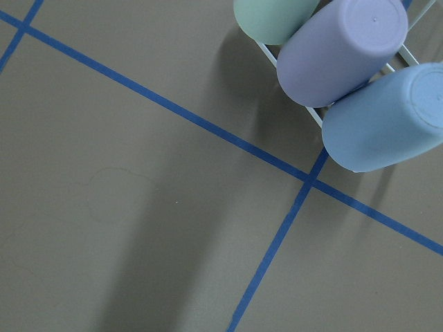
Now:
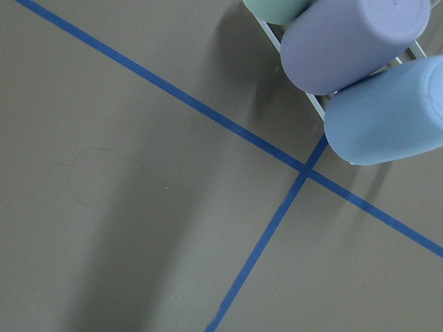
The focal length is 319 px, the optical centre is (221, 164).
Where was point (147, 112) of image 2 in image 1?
[156, 132]
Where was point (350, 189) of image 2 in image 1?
[355, 196]
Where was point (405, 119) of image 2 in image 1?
[393, 124]
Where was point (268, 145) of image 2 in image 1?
[272, 157]
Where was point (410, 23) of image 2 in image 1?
[389, 37]
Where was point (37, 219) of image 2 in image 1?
[57, 237]
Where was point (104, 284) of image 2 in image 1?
[121, 297]
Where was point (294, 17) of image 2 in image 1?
[288, 37]
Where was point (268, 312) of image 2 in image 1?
[281, 321]
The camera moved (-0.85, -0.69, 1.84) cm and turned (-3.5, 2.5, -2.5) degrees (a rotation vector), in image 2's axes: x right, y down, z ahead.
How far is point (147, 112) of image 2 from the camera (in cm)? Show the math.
Match in image 1: (156, 132)
Lens distortion: small
With the camera's turn undone = (156, 132) rotated by (3.5, -2.5, 2.5) degrees = (143, 109)
Parallax in x = 143 - 147 = -4 px, too small to triangulate
Estimated depth ≈ 35.4 cm
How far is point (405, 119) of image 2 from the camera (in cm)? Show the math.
Match in image 1: (393, 124)
Lens distortion: small
With the camera's turn undone = (393, 124) rotated by (3.5, -2.5, 2.5) degrees = (379, 112)
Parallax in x = 379 - 405 = -26 px
Pixels from centre = 379 - 221 = 158 px
Depth = (focal length * move right - pixels from centre * move ahead) / parallax = (319 * (-0.85) - 158 * 1.84) / (-26) = (-271.15 - 290.72) / (-26) = -561.87 / (-26) = 21.6 cm
